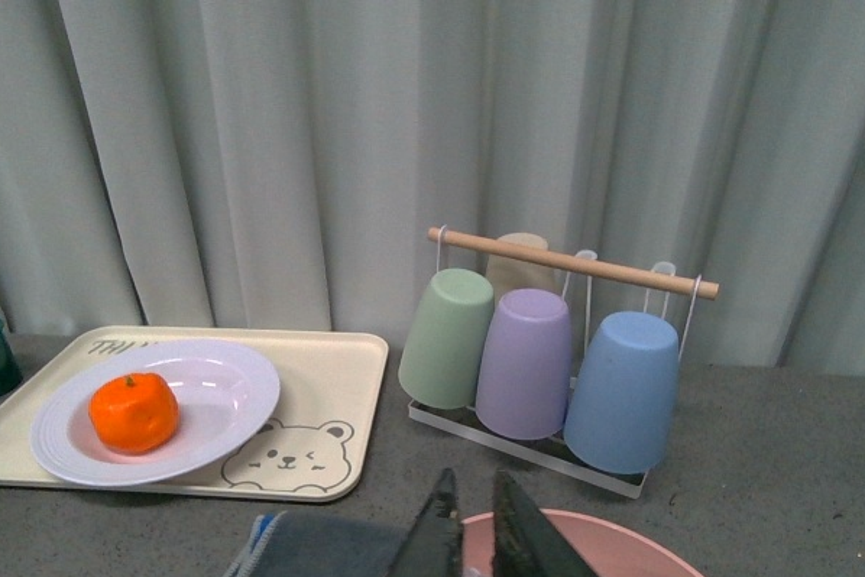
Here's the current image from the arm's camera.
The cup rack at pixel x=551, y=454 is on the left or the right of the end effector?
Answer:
Right, judging by the image.
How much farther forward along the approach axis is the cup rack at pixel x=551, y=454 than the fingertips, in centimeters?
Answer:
Approx. 32.6 cm.
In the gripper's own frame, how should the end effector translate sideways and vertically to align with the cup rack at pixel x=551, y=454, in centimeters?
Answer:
You'd move 11.5 cm right and 26.7 cm down.
